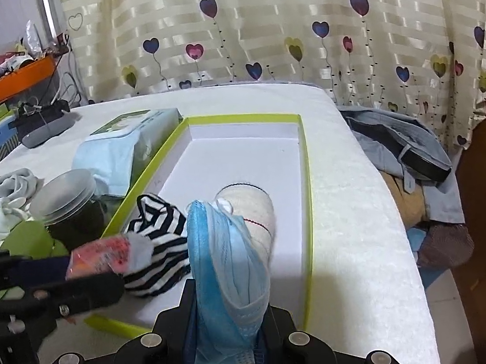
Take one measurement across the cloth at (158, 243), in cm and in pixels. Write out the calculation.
True size: about 7.1 cm
Edges: (155, 295), (161, 199)
Size in the image = sqrt((161 - 155)^2 + (295 - 199)^2) = 96 px
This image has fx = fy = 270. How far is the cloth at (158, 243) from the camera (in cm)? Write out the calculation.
Distance from the camera = focal length * true size / size in the image = 270 * 7.1 / 96 = 20.0 cm
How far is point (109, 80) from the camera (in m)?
0.671
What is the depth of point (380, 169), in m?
0.537
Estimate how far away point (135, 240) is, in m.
0.148
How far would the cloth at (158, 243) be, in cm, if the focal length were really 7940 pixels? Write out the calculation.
Distance from the camera = focal length * true size / size in the image = 7940 * 7.1 / 96 = 587.2 cm
